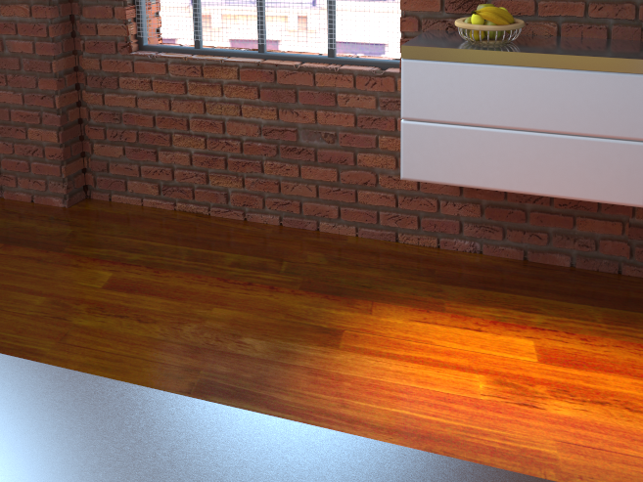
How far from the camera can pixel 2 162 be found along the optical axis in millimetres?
3969

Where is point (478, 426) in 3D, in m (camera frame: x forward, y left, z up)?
(2.38, -0.41, -0.48)

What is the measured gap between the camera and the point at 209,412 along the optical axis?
87 cm

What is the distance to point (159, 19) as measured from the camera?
3.82 m

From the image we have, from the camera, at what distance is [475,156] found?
287 cm

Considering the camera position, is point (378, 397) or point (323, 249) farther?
point (323, 249)

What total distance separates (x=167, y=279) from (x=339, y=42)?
4.15 m

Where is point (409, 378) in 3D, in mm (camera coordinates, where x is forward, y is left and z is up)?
(2597, -256, -391)

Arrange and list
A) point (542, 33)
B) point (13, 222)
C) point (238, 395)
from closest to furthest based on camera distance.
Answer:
point (238, 395) < point (542, 33) < point (13, 222)

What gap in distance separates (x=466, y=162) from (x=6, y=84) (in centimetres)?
214

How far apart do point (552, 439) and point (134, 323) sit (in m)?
1.37

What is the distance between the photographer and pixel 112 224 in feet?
12.2

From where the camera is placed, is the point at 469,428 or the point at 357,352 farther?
the point at 357,352

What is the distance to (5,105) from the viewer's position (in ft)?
12.7

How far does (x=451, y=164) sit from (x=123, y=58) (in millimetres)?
1604

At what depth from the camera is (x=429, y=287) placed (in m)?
3.12

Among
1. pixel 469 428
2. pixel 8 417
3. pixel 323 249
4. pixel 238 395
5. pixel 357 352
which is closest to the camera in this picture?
pixel 8 417

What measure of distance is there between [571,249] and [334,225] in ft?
3.10

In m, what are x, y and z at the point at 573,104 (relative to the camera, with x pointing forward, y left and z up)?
(2.67, -0.80, 0.43)

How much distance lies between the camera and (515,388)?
2536mm

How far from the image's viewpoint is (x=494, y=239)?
131 inches

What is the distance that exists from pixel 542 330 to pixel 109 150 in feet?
6.83

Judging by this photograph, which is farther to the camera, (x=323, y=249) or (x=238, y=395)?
(x=323, y=249)
